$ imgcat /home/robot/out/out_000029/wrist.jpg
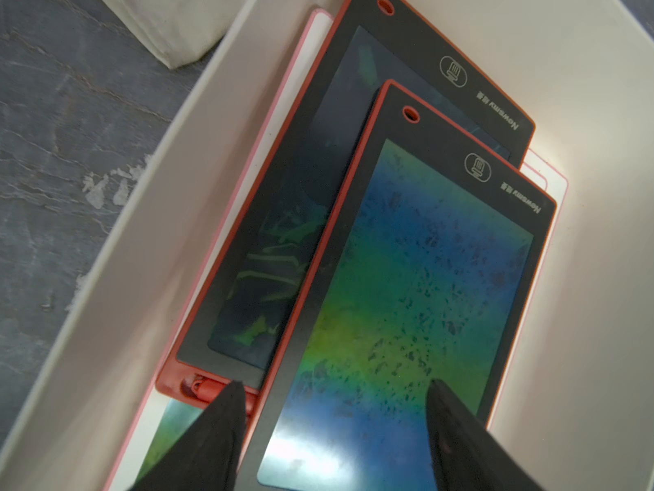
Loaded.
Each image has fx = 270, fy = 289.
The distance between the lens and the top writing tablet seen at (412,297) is 16 cm.
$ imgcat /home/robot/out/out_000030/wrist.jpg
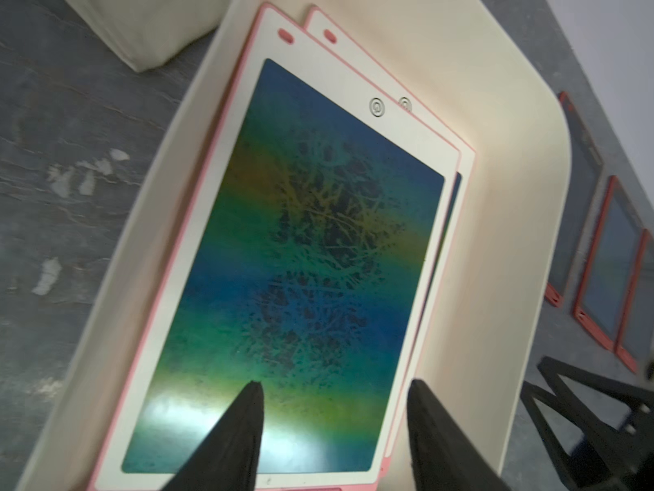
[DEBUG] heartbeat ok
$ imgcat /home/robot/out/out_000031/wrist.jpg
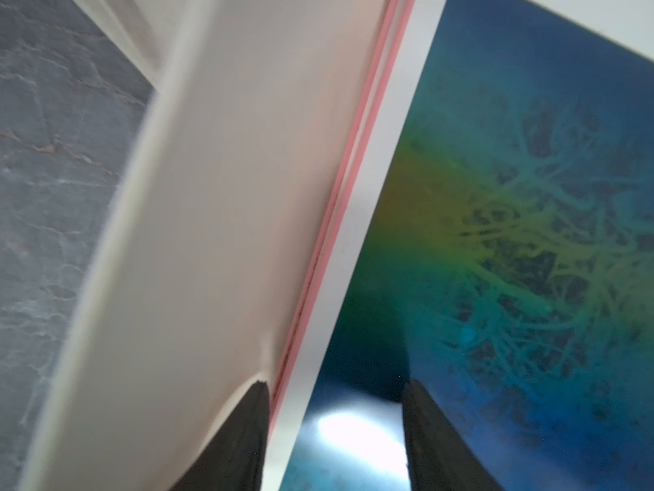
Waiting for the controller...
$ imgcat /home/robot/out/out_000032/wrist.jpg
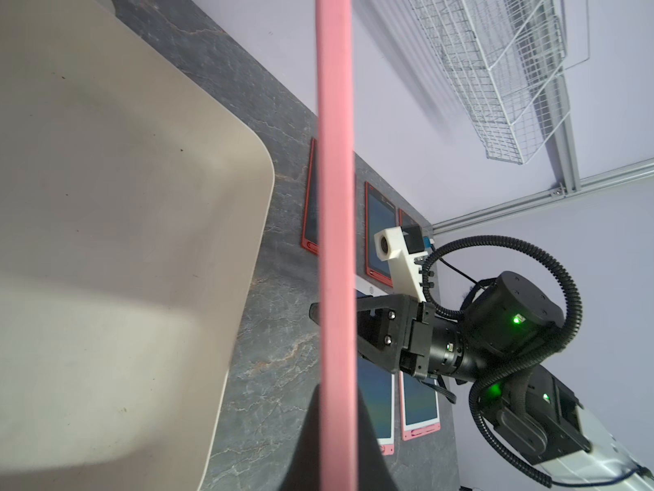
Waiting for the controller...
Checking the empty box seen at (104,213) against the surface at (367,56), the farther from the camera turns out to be the surface at (367,56).
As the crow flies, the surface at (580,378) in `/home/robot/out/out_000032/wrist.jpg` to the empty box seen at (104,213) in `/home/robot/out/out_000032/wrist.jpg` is 99 cm.
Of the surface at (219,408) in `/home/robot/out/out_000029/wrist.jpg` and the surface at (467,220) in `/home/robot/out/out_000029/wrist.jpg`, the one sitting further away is the surface at (467,220) in `/home/robot/out/out_000029/wrist.jpg`.
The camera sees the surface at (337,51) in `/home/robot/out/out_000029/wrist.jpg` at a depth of 14 cm.
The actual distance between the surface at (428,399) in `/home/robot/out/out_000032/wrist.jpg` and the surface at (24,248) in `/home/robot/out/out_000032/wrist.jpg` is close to 74 cm.
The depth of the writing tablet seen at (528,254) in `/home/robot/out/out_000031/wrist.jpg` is 10 cm.
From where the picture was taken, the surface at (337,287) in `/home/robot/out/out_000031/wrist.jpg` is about 10 cm away.
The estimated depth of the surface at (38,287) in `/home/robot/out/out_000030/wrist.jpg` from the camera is 14 cm.
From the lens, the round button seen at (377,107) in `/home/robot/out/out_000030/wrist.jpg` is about 21 cm away.
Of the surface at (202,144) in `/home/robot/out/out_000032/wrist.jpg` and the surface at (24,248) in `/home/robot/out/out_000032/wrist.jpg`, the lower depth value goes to the surface at (24,248) in `/home/robot/out/out_000032/wrist.jpg`.
